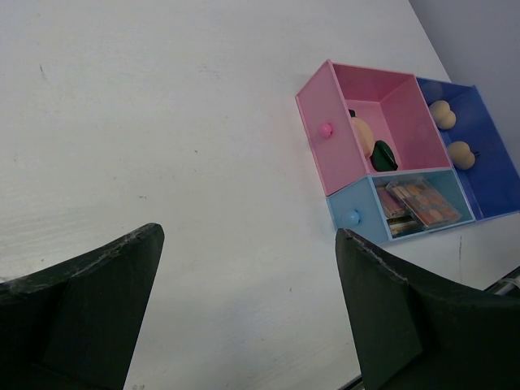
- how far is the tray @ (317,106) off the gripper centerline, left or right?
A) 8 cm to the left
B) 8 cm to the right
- B
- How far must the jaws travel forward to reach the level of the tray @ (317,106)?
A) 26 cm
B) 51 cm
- A
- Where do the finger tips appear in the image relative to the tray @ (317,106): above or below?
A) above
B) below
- B
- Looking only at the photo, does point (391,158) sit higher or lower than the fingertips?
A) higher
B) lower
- A
